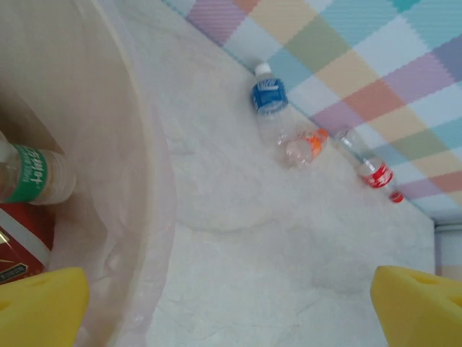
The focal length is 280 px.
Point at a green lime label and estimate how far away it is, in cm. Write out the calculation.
Pixel: (34, 170)
Opposite edges: (24, 201), (32, 148)
Size in the image = √((32 - 24)² + (201 - 148)²) = 54 px
True size ≈ 3.5 cm
Depth = focal length · true size / size in the image = 280 · 3.5 / 54 = 18.1 cm
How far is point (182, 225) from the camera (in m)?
0.428
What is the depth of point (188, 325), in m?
0.396
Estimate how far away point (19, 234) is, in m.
0.199
